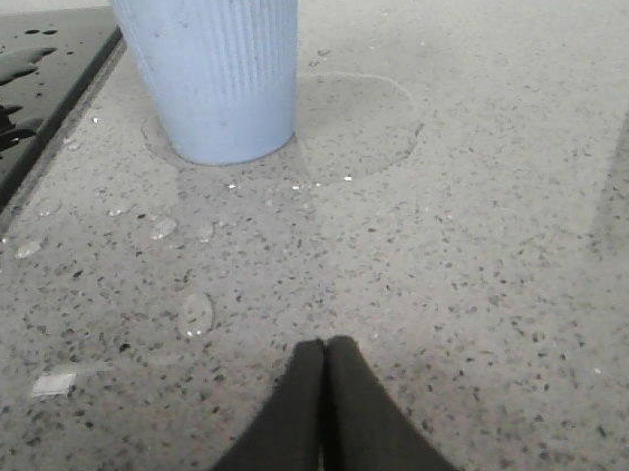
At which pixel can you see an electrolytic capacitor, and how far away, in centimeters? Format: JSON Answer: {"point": null, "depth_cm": null}
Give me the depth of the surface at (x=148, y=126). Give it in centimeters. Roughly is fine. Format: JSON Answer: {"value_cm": 27}
